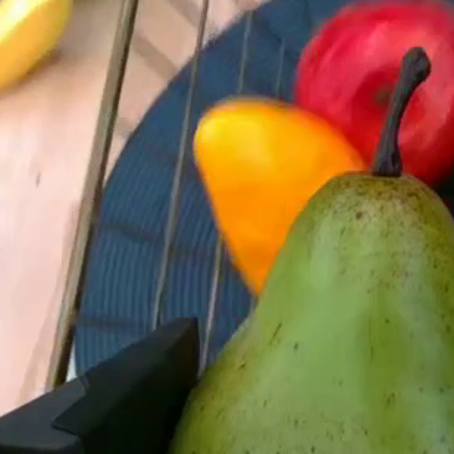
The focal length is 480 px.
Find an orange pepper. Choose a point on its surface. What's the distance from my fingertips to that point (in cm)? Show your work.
Where the fingertips would meet: pixel (332, 340), depth: about 11.0 cm
Orange pepper: pixel (271, 152), depth: about 15.9 cm
Ahead = object depth - fingertip depth = 15.9 - 11.0 = 4.9 cm
Right of the fingertips: about -1.6 cm
Down from the fingertips: about -5.4 cm
Straight-line distance = sqrt(ahead^2 + right^2 + down^2) = sqrt(4.9^2 + (-1.6)^2 + (-5.4)^2) = 7.5 cm
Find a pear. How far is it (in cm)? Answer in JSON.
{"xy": [351, 419], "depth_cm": 6.6}
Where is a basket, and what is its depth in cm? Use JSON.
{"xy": [159, 276], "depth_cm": 26.2}
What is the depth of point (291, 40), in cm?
28.0
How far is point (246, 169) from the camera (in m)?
0.16
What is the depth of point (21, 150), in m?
0.32
